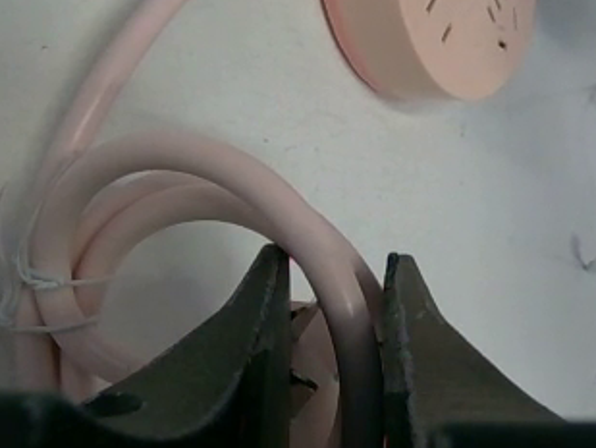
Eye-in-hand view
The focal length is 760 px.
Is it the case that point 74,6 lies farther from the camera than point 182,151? Yes
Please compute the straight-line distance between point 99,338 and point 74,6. 7.3 cm
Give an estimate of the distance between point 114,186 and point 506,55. 16.1 cm
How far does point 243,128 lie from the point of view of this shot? 21.3 cm
